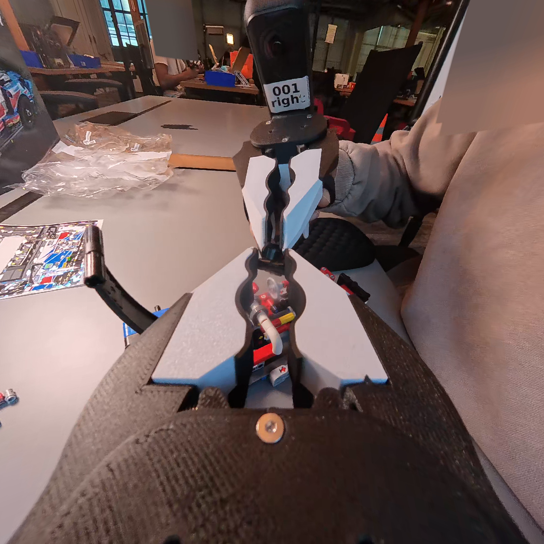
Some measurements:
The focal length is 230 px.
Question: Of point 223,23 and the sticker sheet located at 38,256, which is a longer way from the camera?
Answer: point 223,23

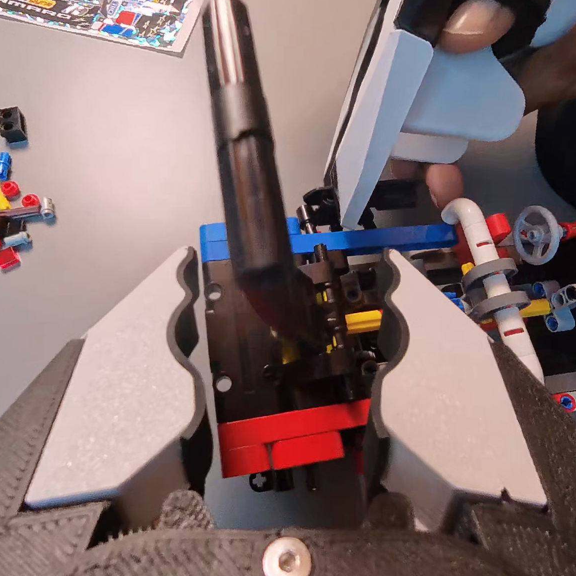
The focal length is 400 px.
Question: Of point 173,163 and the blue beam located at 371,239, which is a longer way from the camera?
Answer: point 173,163

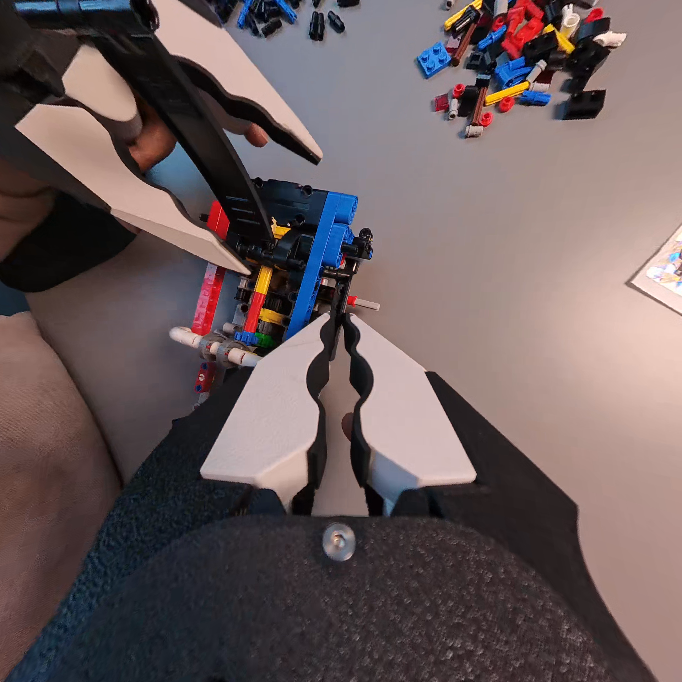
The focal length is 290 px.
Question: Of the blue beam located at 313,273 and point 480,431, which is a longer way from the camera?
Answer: blue beam located at 313,273

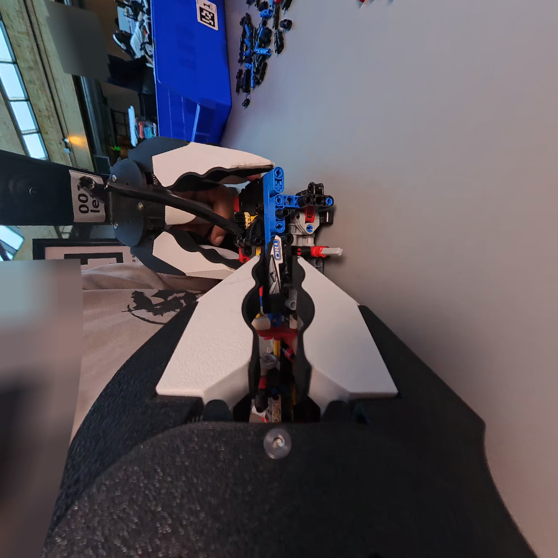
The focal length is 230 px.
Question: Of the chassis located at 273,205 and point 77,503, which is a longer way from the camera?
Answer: chassis located at 273,205

